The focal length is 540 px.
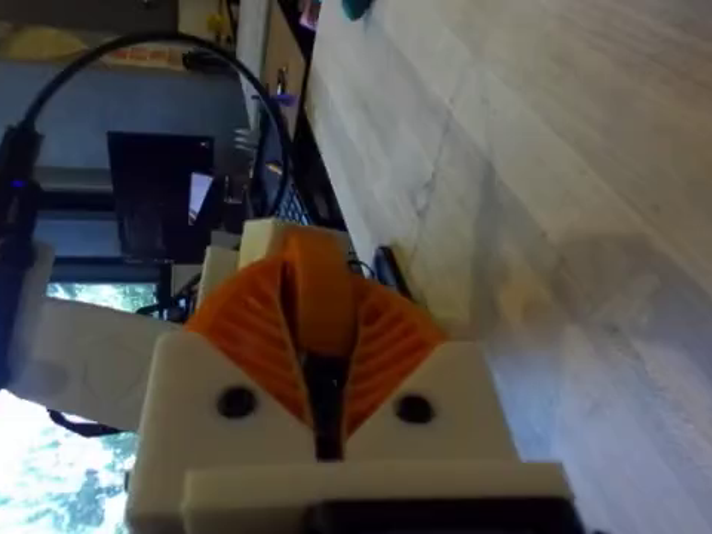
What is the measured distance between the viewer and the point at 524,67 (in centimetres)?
31.5

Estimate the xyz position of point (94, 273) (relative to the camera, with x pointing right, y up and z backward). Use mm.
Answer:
(-1657, -43, -3330)

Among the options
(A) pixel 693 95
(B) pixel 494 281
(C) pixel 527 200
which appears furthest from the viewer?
(B) pixel 494 281

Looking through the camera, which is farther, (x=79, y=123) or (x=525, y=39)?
(x=79, y=123)

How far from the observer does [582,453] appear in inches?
10.73

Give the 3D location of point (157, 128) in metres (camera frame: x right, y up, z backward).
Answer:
(-1.206, 0.845, -3.216)

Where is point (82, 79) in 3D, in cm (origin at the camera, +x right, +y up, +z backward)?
(-156.9, 107.8, -299.5)

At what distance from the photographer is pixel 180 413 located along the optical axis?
13.4 cm

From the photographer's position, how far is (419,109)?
1.470ft

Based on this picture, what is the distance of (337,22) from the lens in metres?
0.677

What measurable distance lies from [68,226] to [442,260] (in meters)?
3.324

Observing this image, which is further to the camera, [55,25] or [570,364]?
[55,25]

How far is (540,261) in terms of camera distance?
0.303m

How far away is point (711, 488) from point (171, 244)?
79.61 inches

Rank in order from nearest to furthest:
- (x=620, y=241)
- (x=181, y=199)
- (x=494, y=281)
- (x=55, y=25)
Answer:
(x=620, y=241) → (x=494, y=281) → (x=181, y=199) → (x=55, y=25)

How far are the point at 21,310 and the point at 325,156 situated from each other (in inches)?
19.93

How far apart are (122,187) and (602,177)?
190.0 centimetres

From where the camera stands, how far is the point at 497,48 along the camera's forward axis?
0.341 m

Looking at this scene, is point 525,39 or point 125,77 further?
point 125,77

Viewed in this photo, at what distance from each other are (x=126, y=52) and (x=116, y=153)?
1.844 meters

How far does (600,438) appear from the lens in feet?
0.859

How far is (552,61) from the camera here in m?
0.292

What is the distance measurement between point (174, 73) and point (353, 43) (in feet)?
9.680
